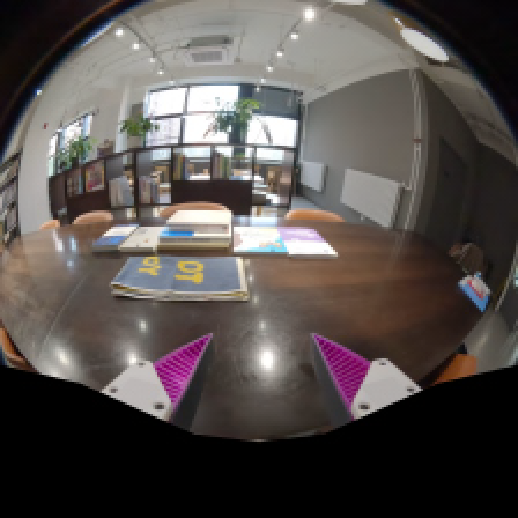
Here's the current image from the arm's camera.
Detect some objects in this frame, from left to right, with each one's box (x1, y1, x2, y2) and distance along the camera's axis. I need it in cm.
- orange chair: [72, 210, 113, 224]; 95.9 cm
- blue book: [111, 257, 247, 301]; 50.3 cm
- green potted plant: [120, 113, 160, 148]; 146.9 cm
- stack of books: [157, 210, 231, 250]; 68.3 cm
- orange chair: [160, 201, 229, 217]; 102.2 cm
- green potted plant: [206, 99, 261, 143]; 147.7 cm
- orange chair: [284, 208, 345, 222]; 116.8 cm
- white radiator: [301, 162, 326, 192]; 485.8 cm
- white radiator: [340, 169, 400, 229]; 269.1 cm

